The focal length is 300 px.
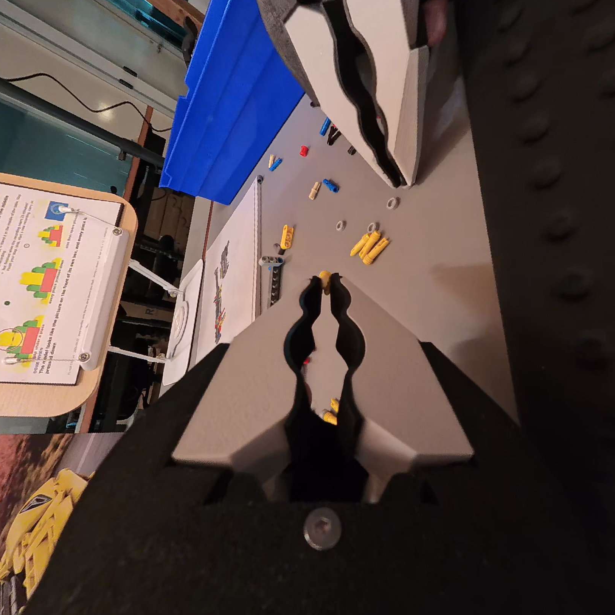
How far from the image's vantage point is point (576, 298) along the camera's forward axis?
3.52 inches

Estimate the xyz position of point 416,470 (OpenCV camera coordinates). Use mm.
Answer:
(23, 34, 60)

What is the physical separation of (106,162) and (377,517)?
5090 mm

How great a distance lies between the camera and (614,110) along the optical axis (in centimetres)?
9.3

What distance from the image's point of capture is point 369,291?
0.652 feet

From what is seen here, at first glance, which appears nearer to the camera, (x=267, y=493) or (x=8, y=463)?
(x=267, y=493)

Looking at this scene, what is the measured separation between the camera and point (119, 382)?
1731mm

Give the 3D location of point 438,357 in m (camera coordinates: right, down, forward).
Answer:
(0.040, 0.015, 0.088)

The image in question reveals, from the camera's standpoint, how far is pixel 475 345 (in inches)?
5.20

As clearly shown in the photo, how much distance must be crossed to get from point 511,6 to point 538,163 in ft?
0.279

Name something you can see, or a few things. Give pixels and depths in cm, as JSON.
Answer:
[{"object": "yellow pin", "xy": [324, 280], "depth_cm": 14.2}, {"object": "blue bin", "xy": [224, 111], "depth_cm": 37.6}]

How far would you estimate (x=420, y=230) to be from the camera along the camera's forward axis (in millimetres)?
174

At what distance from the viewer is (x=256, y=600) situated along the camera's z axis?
42mm

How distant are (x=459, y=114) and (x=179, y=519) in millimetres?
215

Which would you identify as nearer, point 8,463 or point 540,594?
point 540,594

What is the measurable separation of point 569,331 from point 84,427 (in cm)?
184.2

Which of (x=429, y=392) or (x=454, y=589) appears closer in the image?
(x=454, y=589)

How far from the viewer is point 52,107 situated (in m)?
0.668
